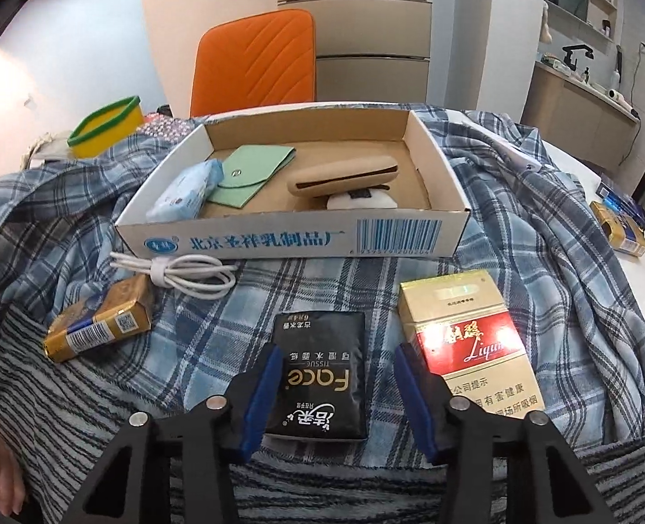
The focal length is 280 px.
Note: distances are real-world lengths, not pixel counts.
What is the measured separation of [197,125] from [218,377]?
40.0cm

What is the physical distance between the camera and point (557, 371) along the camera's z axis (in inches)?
4.39

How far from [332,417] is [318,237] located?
0.10 metres

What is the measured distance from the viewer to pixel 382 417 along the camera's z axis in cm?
11.9

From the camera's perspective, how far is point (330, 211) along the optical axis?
0.15 metres

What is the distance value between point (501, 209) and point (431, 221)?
0.09 meters

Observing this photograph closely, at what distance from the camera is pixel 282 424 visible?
10.4 centimetres

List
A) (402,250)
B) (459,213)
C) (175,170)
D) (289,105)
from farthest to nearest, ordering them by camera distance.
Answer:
(289,105) > (175,170) > (402,250) > (459,213)

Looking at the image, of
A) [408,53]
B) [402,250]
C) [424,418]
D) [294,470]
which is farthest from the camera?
[408,53]

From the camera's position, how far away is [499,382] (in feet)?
0.33

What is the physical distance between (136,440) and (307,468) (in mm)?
75

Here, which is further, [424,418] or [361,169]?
[361,169]

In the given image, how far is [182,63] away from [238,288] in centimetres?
177.6

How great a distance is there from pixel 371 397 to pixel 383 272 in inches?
3.07

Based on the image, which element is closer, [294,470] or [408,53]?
[294,470]

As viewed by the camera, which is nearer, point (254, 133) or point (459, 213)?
point (459, 213)

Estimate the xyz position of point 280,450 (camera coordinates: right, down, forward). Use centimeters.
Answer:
(-2.2, 9.2, 11.3)

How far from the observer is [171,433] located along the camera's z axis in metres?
0.06

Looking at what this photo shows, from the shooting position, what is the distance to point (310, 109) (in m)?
0.27

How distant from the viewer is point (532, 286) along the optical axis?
153 millimetres

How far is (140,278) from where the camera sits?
0.16 m

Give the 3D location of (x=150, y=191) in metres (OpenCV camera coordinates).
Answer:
(-0.150, -0.063, 0.204)

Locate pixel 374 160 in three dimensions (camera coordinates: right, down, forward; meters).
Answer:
(0.034, -0.067, 0.173)
